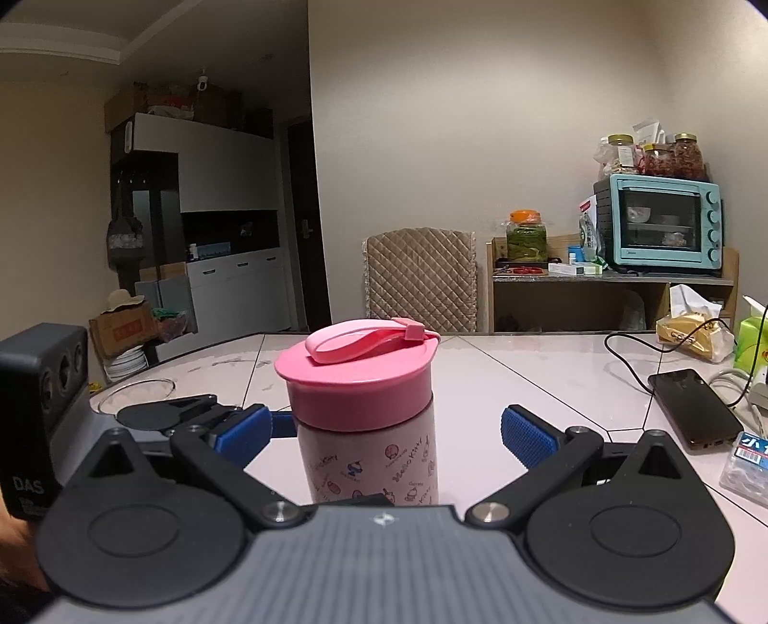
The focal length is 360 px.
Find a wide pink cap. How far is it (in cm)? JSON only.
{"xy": [358, 376], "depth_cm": 16.2}
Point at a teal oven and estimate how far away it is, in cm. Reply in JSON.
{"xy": [665, 224], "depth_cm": 84.2}
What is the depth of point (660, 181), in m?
0.783
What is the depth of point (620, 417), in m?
0.311
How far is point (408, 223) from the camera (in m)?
1.377
